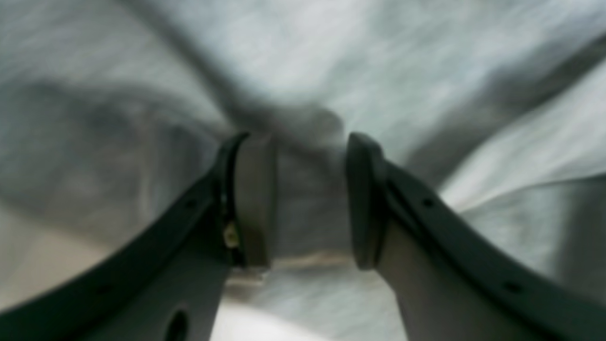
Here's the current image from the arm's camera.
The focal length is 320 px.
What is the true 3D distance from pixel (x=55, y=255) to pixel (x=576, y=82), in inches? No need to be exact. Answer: Estimated: 9 inches.
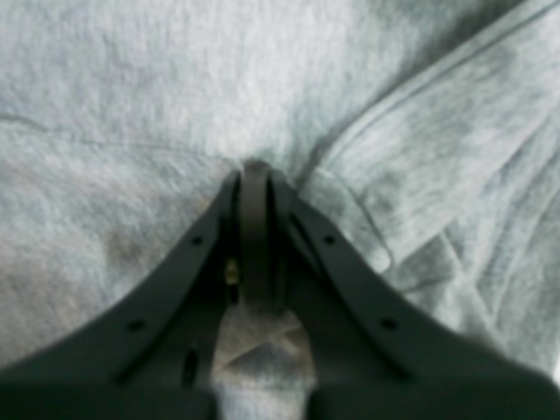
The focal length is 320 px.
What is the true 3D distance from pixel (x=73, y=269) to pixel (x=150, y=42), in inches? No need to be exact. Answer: Estimated: 4 inches.
